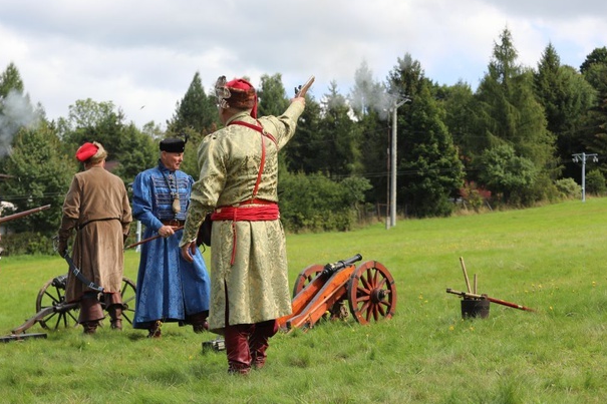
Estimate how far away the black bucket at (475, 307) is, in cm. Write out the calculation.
Edges: (460, 307), (490, 307)
Physical span ≈ 27.5 cm
Span in pixels = 490 − 460 = 30 px
Focal length ≈ 830 px
Depth = focal length × physical span ÷ span in pixels = 830 × 27.5 ÷ 30 = 760.8 cm
